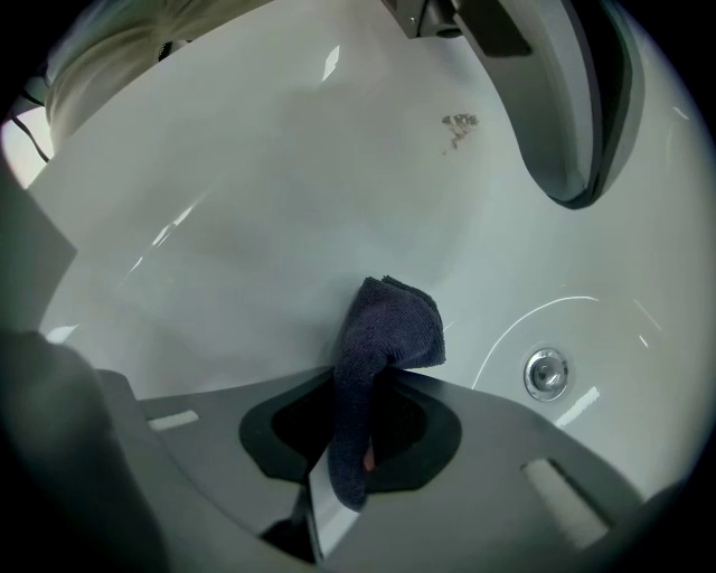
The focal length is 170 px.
1. Estimate the true distance between the dark blue cloth seen at (x=388, y=328) and the surface at (x=501, y=372).
20.5cm.
2. How far away does the dark blue cloth seen at (x=388, y=328) sit from the point where this was shot?
9.4cm.
3. The surface at (x=467, y=167) from the surface at (x=389, y=302), distance?
13.2cm.
4. Need the farther of the surface at (x=389, y=323) and the surface at (x=359, y=275) from the camera.
The surface at (x=359, y=275).
5. Camera-to-surface at (x=467, y=167) range?
11.1cm.
6. Which has more distance from the camera: the surface at (x=389, y=302) or the surface at (x=394, y=274)?
The surface at (x=394, y=274).
7. Give me the range from the camera to the surface at (x=501, y=372).
16.5cm.
